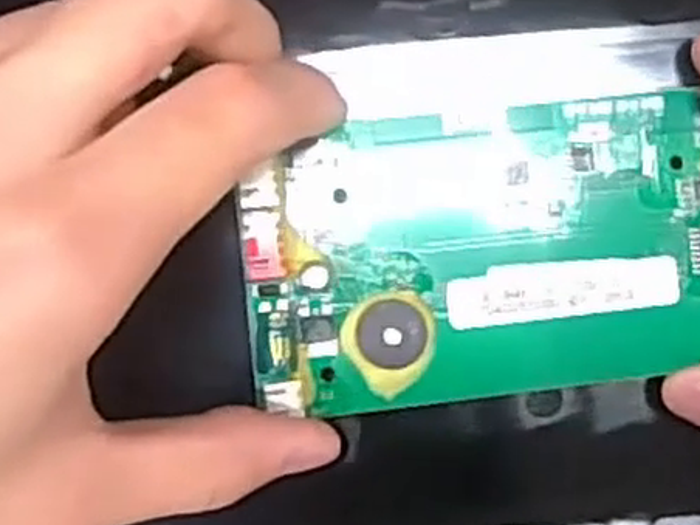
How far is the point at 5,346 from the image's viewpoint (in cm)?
16.5

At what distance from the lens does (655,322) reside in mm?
233

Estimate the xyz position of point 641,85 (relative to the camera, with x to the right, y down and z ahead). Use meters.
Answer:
(0.063, -0.038, 0.237)

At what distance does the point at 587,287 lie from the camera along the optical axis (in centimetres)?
23.2

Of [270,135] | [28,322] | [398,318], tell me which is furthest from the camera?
[398,318]

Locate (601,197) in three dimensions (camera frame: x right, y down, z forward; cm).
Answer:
(5.3, -1.4, 23.3)

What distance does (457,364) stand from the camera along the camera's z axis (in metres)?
0.23

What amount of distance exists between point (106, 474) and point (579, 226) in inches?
4.22

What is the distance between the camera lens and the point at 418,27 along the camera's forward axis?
0.24 meters

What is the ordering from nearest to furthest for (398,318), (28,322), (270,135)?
1. (28,322)
2. (270,135)
3. (398,318)

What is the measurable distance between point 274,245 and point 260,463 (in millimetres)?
43

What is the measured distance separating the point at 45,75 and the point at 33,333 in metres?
0.04

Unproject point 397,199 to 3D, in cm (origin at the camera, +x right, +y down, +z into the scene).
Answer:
(1.0, -1.3, 23.2)

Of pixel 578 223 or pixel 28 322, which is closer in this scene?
pixel 28 322

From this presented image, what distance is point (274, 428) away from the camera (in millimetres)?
219

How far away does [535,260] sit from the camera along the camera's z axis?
0.23 meters

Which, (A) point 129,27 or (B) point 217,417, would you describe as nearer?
(A) point 129,27

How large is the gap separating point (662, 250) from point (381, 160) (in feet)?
0.21

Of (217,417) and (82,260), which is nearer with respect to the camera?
(82,260)

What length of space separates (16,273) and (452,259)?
0.318 ft

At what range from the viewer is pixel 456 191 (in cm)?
23.2

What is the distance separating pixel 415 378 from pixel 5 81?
0.10 m

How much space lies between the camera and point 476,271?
0.23 m
